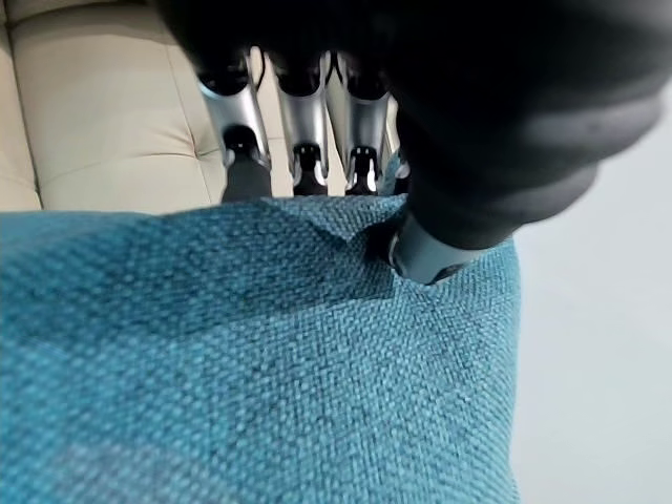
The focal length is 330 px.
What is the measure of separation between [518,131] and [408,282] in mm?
58

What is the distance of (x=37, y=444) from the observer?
0.194 ft

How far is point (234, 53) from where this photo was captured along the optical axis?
0.312 ft

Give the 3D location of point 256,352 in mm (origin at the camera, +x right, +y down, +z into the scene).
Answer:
(-21, 19, 79)

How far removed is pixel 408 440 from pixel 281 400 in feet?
0.115

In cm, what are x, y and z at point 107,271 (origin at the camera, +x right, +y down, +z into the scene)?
(-5.2, 0.0, 7.3)

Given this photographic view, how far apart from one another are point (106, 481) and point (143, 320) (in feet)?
0.100

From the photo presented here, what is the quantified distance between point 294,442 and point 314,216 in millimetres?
58

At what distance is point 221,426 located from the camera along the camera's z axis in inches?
2.77

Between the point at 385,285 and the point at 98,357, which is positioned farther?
the point at 385,285

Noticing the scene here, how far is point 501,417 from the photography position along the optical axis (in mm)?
102

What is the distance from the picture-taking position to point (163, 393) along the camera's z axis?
6.9cm

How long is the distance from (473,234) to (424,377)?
0.142 ft

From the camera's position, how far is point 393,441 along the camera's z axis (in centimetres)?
8.3

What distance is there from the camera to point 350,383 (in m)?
0.084

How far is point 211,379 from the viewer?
0.073 meters

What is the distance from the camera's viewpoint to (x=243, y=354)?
77 millimetres

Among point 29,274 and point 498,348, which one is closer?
point 29,274

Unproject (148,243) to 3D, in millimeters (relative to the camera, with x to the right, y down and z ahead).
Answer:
(-46, -7, 78)

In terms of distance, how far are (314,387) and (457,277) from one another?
60 millimetres

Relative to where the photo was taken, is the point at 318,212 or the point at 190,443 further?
the point at 318,212
